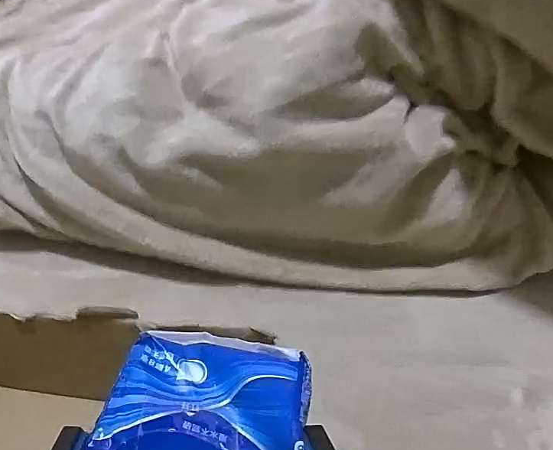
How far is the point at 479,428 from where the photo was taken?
258 millimetres

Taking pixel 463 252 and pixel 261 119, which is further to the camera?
pixel 463 252

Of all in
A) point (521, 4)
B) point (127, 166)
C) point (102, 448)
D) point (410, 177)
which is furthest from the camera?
point (127, 166)

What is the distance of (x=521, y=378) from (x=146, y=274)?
0.997 feet

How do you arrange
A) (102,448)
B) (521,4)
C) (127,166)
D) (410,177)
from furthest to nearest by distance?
(127,166), (410,177), (521,4), (102,448)

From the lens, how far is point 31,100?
0.375 m

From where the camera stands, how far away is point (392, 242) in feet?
1.149

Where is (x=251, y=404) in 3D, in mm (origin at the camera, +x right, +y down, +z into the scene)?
(-6, 45, 113)

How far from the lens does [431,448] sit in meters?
0.249

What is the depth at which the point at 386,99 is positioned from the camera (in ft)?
1.085

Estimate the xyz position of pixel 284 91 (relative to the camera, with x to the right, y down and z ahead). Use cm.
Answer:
(0.7, -9.0, 31.0)

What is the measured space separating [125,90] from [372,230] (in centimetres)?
21.9

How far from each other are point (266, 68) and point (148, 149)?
107 mm

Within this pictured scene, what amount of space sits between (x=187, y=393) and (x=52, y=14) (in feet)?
1.960

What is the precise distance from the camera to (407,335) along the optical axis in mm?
324

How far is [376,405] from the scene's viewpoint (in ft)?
0.902

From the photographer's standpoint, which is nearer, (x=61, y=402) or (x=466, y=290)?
(x=61, y=402)

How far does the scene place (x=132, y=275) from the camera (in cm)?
37.6

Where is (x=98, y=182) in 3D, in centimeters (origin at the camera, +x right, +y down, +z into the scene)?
(-14.4, -3.8, 36.6)

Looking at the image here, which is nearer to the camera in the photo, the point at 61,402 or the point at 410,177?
the point at 61,402

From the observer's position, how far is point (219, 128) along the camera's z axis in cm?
32.8

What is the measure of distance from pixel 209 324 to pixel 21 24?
47.4cm

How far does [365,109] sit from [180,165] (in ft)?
0.455
